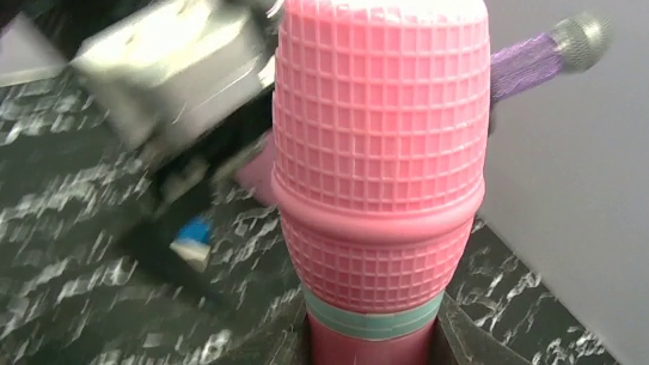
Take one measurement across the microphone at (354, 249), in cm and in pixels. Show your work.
True size: about 3.7 cm
Edge pixels: (288, 248), (461, 251)
Apparent size = sqrt((461 - 288)^2 + (251 - 248)^2) = 173 px
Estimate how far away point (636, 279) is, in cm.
71.8
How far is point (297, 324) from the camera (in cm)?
11.0
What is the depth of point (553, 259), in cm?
80.7
